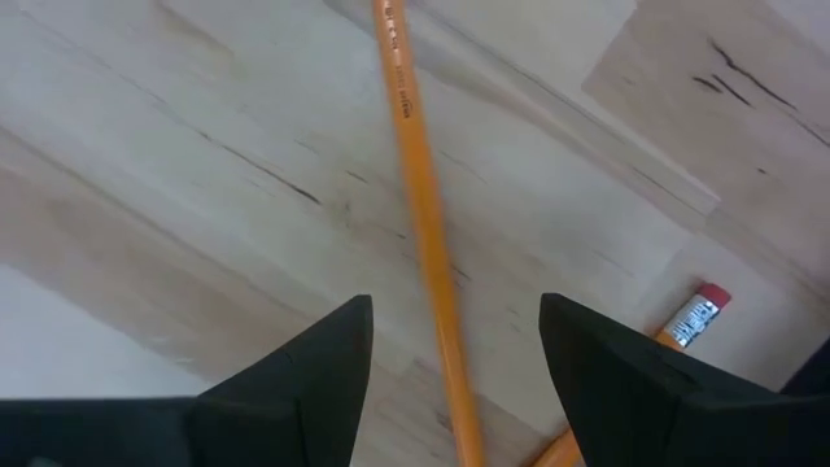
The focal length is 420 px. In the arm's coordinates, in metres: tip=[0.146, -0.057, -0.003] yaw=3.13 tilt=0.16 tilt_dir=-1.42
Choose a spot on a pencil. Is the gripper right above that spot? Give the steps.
Pencil: at (422, 222)
Spot straight below the gripper: (456, 288)
Gap right in the picture ~ -0.009 m
Gap up in the picture ~ 0.020 m
Picture right, in the arm's axes = (cos(yaw), sin(yaw)) = (cos(3.13), sin(3.13)) = (-1.000, 0.012)
Picture up, in the arm's axes = (-sin(yaw), cos(yaw)) = (-0.012, -1.000)
Move = gap right * picture right + gap up * picture up = -0.009 * (-1.000, 0.012) + 0.020 * (-0.012, -1.000) = (0.009, -0.020) m
Goal = tip + move = (0.146, -0.057) + (0.009, -0.020) = (0.155, -0.077) m
Length of the move = sqrt(0.009**2 + (-0.020)**2) = 0.022 m
Lined up (within 0.02 m)? 0.022 >= 0.02, so no
